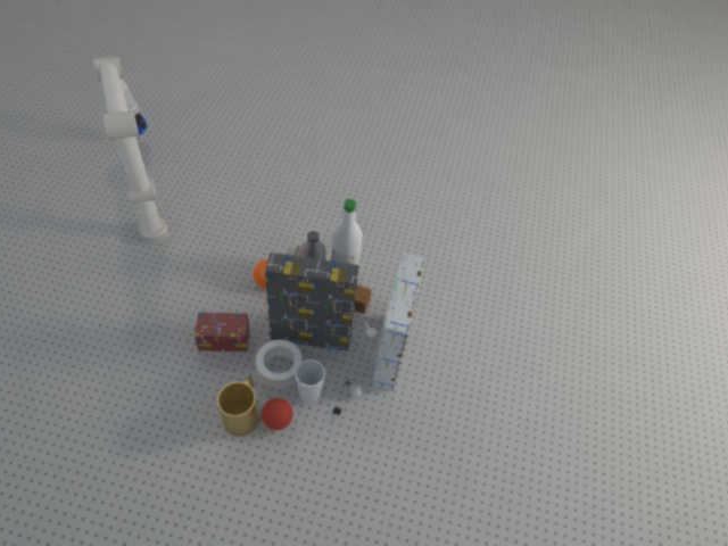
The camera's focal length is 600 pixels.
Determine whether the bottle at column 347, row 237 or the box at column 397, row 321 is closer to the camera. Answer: the box
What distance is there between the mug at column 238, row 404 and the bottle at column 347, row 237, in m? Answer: 0.48 metres
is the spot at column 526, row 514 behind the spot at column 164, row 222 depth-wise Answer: no
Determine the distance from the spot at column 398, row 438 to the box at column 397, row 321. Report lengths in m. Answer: 0.31 metres
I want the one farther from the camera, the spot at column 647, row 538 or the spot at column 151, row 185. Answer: the spot at column 151, row 185
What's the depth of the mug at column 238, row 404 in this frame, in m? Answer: 1.42 metres
